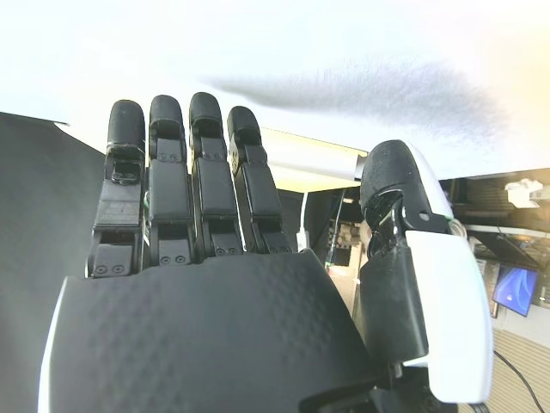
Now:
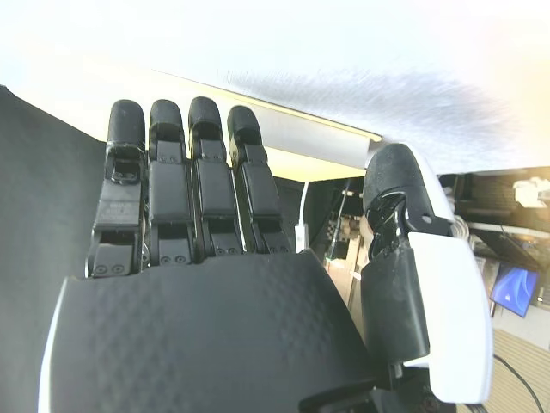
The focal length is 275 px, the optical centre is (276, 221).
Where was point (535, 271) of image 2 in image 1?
[535, 270]
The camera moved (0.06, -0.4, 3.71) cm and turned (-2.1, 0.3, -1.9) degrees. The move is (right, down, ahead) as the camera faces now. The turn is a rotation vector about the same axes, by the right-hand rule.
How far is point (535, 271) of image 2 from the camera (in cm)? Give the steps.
Same point in image 1: (535, 270)
Lens distortion: too large to triangulate
Estimated depth ≈ 133.1 cm
